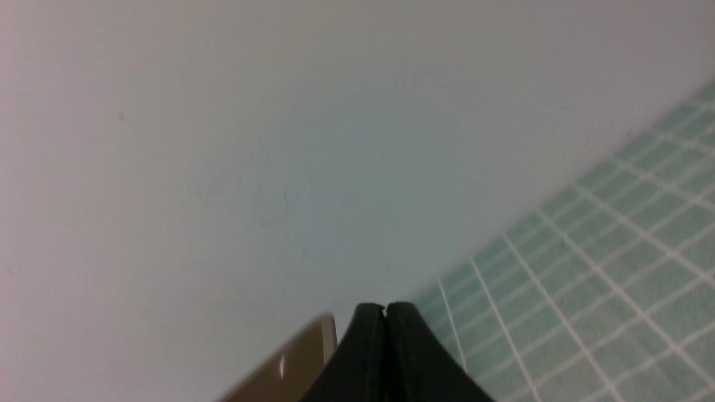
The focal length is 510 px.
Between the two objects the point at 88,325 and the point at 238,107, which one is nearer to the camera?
the point at 238,107

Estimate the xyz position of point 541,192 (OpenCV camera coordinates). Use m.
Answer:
(0.184, -0.018, 0.538)

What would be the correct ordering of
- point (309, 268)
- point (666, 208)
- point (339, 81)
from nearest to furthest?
point (666, 208) → point (339, 81) → point (309, 268)

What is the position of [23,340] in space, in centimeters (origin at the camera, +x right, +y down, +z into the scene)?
(-39.9, 15.1, 58.7)

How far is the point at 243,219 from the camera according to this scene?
533 millimetres

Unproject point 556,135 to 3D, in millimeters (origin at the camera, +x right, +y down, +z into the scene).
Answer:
(189, -75, 511)

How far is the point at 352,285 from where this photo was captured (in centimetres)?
57.6

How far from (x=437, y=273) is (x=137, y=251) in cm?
33.0

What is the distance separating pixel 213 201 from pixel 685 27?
0.485 meters

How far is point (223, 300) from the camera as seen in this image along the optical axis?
57.7 centimetres

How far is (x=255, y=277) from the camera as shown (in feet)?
1.853

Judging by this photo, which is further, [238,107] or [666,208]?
[238,107]

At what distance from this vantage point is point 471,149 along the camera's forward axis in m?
0.512

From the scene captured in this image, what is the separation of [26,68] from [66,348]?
326 millimetres

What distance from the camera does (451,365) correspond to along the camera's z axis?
0.287ft

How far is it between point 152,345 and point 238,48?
0.365m

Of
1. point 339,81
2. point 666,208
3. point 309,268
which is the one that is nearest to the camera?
point 666,208

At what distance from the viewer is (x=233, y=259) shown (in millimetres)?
552

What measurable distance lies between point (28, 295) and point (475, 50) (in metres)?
0.540

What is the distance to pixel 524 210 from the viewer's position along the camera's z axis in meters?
0.551

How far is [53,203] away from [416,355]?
53.4 centimetres

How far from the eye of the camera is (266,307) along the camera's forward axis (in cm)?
58.3

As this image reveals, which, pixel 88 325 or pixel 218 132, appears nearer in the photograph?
pixel 218 132
